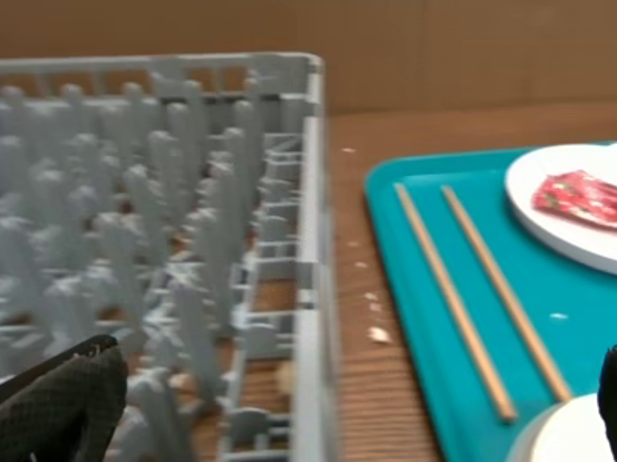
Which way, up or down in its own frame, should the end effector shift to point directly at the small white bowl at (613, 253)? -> In gripper coordinates, the vertical direction toward the small white bowl at (613, 253) is down.
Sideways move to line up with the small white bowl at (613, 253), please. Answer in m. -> For the small white bowl at (613, 253): 0.184 m to the right.
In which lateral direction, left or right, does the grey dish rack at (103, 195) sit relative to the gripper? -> Left.
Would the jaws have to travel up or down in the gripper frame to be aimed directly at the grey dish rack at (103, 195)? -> To aim directly at the grey dish rack at (103, 195), the end effector must shift, in its own frame, down.
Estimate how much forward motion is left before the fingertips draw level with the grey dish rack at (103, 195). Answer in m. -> Approx. 0.274 m.
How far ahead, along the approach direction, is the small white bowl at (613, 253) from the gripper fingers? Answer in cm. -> Roughly 23.7 cm.
